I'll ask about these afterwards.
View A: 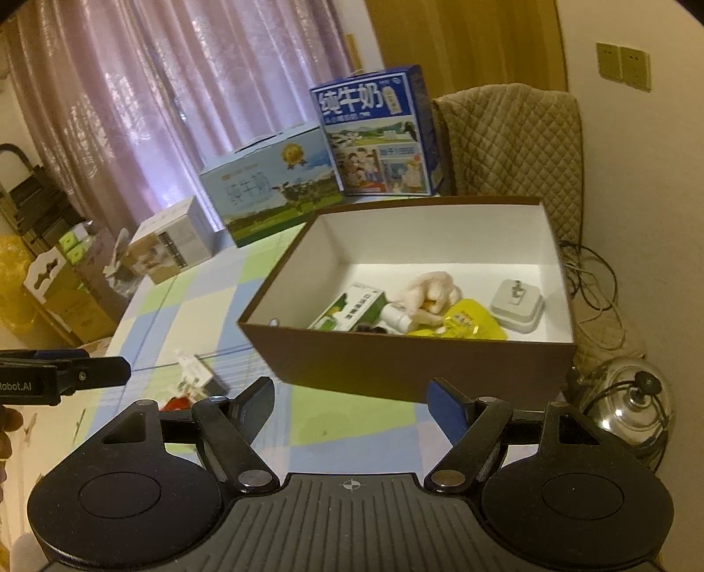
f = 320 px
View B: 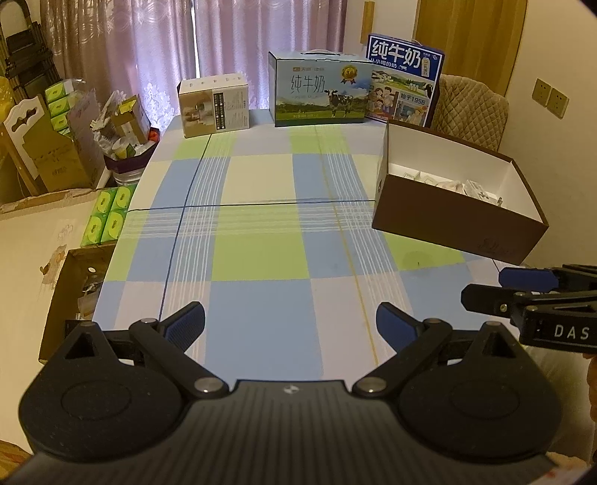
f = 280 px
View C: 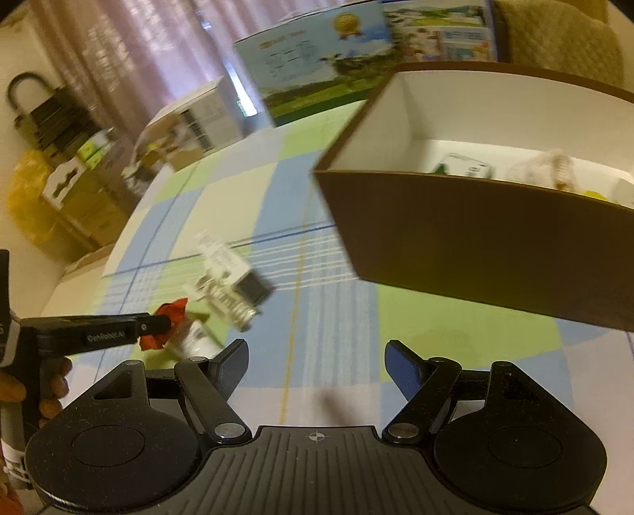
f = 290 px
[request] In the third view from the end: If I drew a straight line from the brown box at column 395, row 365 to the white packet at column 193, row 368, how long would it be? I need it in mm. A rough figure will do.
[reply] Approx. 307 mm
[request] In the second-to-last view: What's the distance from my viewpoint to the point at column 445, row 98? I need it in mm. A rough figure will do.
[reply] Approx. 763 mm
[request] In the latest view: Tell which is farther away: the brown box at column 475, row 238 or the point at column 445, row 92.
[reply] The point at column 445, row 92
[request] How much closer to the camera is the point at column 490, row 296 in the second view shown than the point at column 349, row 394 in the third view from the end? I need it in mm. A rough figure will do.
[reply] 239 mm
